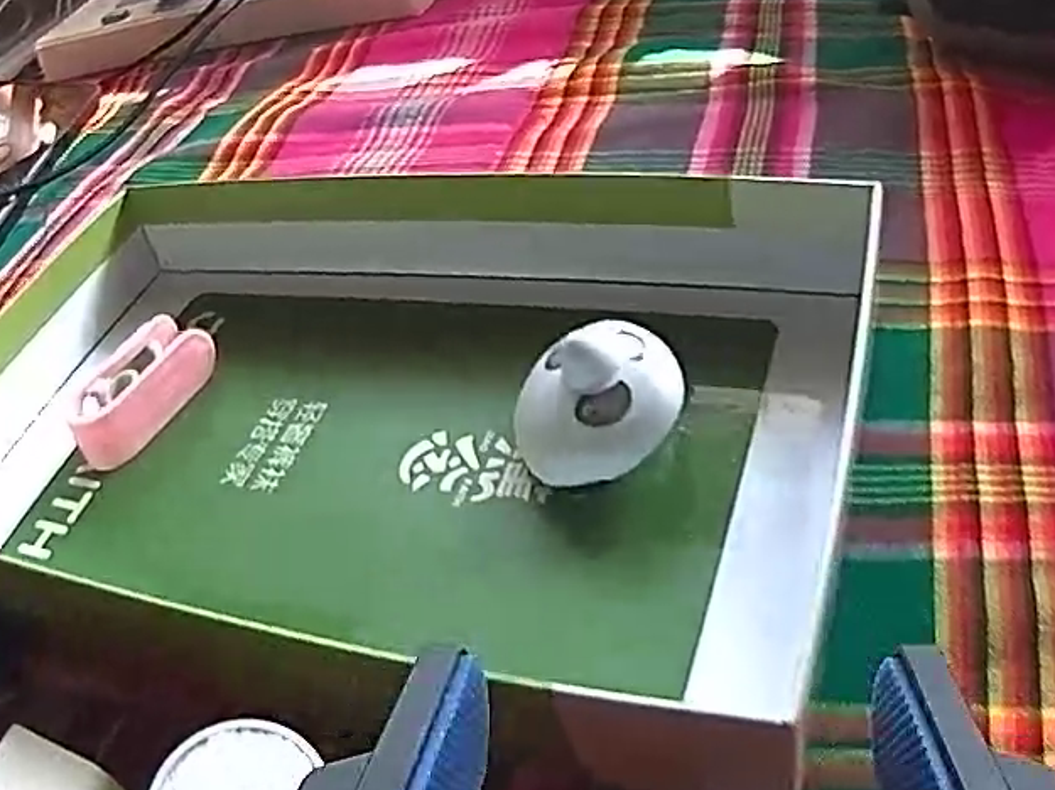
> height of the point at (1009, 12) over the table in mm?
roughly 23 millimeters
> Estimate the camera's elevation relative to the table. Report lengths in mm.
roughly 170 millimeters
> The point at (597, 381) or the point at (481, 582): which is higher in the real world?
the point at (597, 381)
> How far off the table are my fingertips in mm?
roughly 56 millimeters
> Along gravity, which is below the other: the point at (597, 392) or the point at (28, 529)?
the point at (28, 529)
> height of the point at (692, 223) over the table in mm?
roughly 24 millimeters
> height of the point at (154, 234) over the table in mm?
roughly 18 millimeters
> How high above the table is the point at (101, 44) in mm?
roughly 17 millimeters
